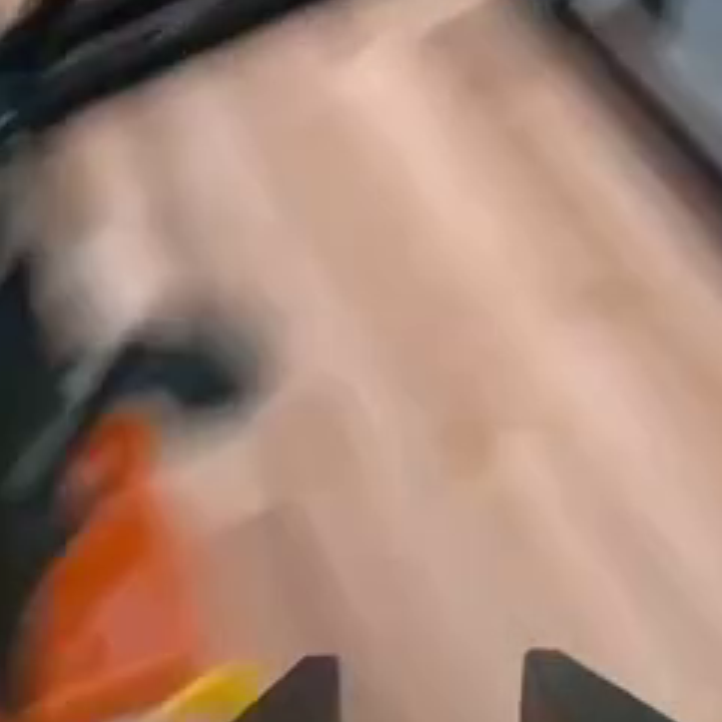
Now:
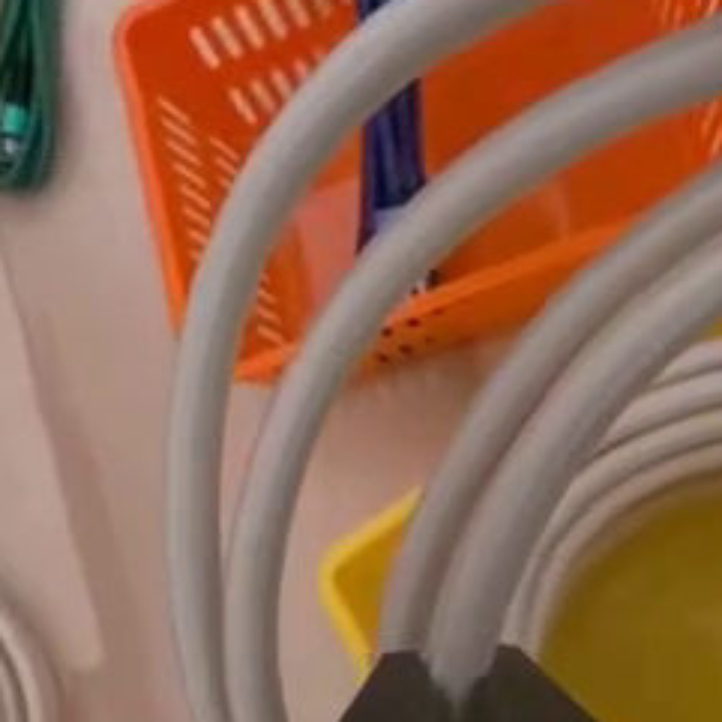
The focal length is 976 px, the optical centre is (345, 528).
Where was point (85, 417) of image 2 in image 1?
out of view
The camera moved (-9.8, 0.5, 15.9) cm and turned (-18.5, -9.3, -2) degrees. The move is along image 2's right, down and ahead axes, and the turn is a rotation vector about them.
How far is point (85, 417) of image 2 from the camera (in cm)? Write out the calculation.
In image 1: out of view, so can't triangulate
Estimated depth ≈ 31.5 cm
